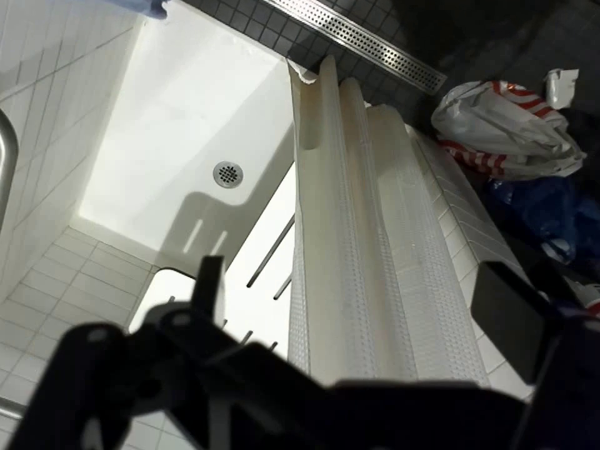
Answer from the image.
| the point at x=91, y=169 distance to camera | 1.76 meters |
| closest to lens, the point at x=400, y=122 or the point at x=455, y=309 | the point at x=455, y=309 |
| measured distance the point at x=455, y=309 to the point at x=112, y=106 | 1.41 meters |
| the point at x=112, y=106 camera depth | 1.63 meters |
